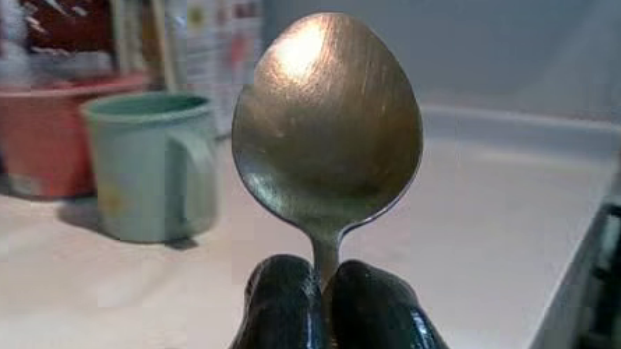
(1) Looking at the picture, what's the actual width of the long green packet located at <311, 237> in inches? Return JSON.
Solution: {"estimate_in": null}
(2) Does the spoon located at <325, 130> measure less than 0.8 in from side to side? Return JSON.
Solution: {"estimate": false}
